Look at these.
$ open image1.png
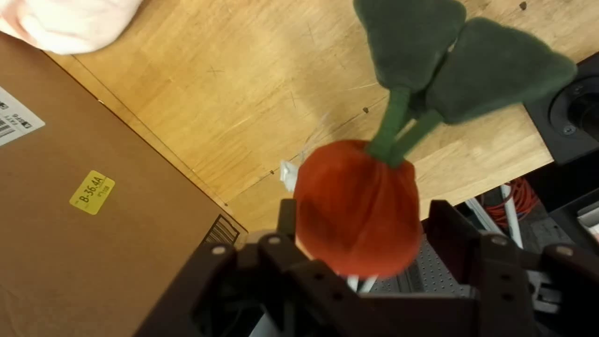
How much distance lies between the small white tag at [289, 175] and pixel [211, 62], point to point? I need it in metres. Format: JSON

{"answer_m": 0.151}

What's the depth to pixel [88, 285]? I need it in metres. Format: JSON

{"answer_m": 0.288}

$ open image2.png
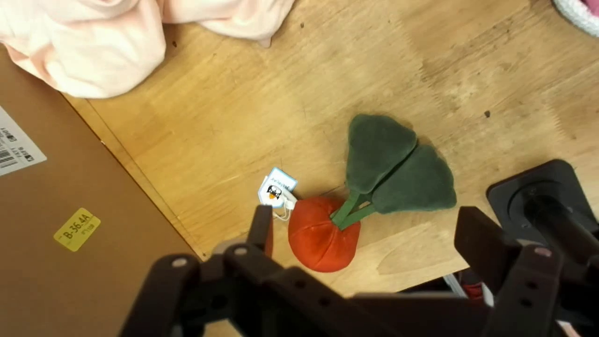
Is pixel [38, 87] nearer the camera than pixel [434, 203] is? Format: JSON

{"answer": false}

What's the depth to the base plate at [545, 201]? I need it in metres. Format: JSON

{"answer_m": 0.324}

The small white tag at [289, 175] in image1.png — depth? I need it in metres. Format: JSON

{"answer_m": 0.407}

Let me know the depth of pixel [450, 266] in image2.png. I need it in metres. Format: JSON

{"answer_m": 0.391}

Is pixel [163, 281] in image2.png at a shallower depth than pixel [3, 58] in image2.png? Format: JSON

{"answer": true}

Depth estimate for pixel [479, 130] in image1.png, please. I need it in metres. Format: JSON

{"answer_m": 0.341}

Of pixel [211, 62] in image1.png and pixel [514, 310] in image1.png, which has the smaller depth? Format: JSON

{"answer": "pixel [514, 310] in image1.png"}

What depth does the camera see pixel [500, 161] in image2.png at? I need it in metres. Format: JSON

{"answer_m": 0.341}

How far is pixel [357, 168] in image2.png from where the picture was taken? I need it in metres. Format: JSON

{"answer_m": 0.330}

